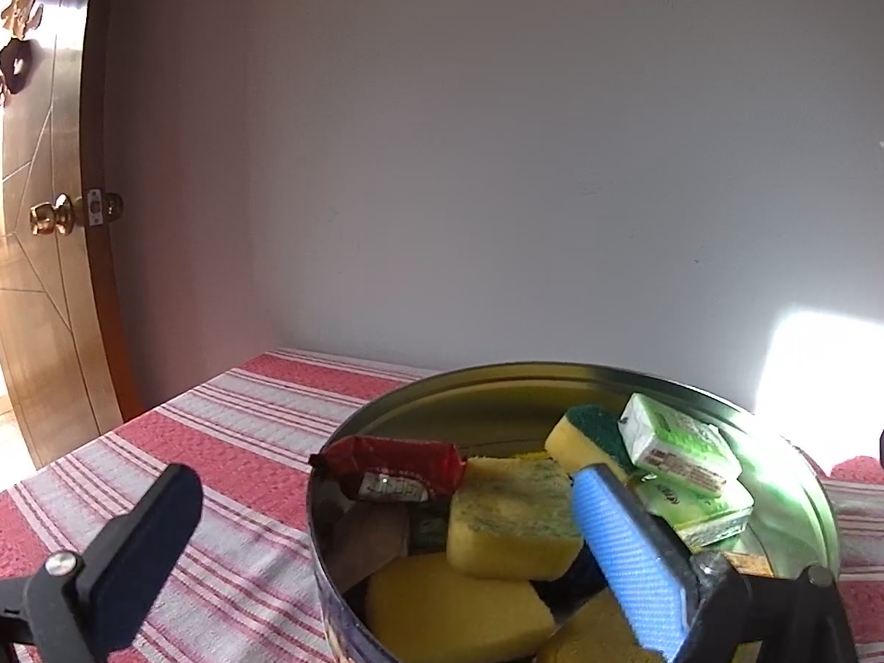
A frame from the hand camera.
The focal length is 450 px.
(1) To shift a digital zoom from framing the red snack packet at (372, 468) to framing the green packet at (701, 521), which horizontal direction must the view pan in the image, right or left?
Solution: right
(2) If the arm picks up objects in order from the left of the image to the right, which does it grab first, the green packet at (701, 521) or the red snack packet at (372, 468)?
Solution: the red snack packet
